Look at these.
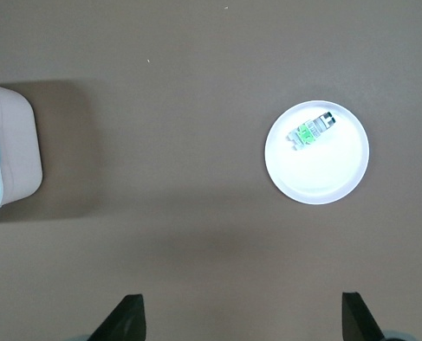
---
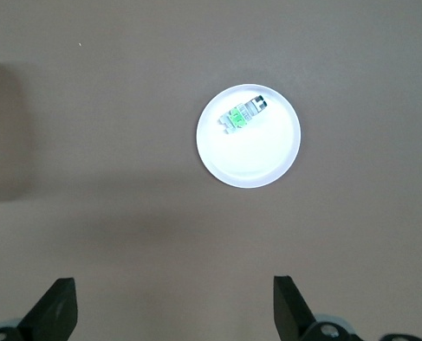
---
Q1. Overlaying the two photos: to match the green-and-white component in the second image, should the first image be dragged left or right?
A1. Left.

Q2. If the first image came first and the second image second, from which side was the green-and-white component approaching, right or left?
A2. Right.

